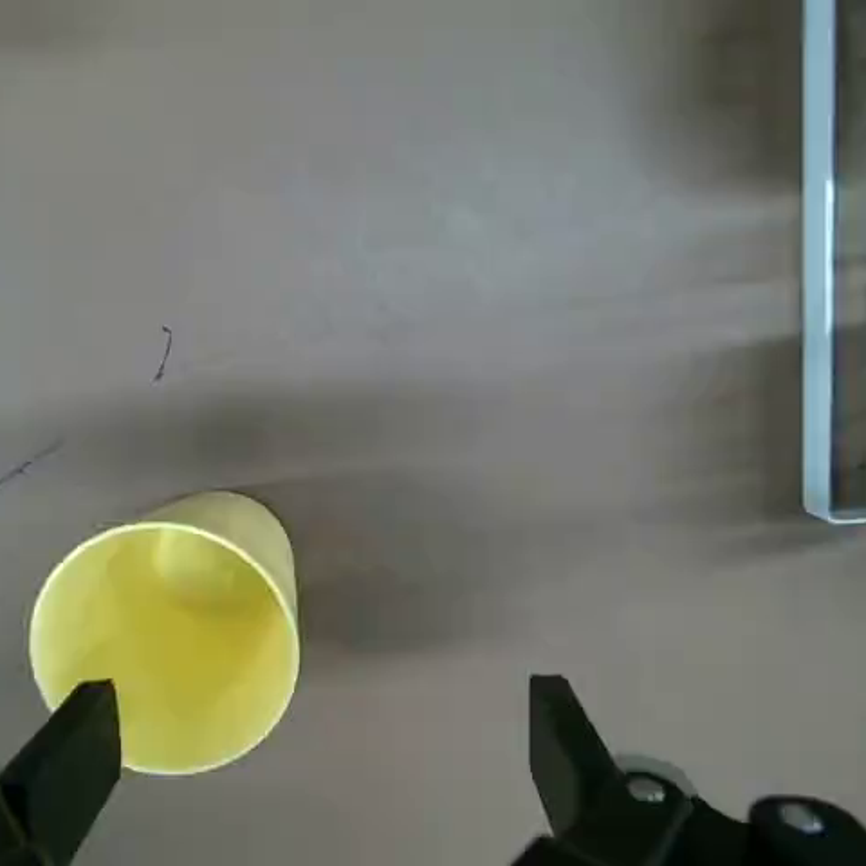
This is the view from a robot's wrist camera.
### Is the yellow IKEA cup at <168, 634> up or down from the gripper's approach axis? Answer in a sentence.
In the gripper's frame, pointing straight at the yellow IKEA cup at <168, 634> requires the gripper to move down.

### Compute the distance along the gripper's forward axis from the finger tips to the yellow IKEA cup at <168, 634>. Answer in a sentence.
The forward offset of the yellow IKEA cup at <168, 634> from the gripper's fingertips along the gripper's pointing direction is 9.4 cm.

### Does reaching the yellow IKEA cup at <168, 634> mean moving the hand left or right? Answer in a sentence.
To center on the yellow IKEA cup at <168, 634>, the arm must translate left.

